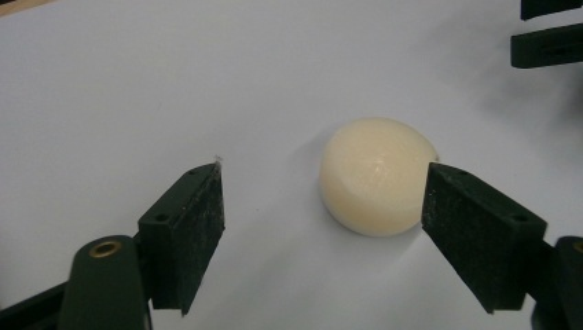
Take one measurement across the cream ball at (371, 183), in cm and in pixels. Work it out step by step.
Physical size: about 6.7 cm
Endpoints: (357, 233), (391, 119)
Size in the image = sqrt((391 - 357)^2 + (233 - 119)^2) = 119 px
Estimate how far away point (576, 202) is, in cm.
18.6
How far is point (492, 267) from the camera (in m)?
0.071
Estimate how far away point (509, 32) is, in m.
0.294
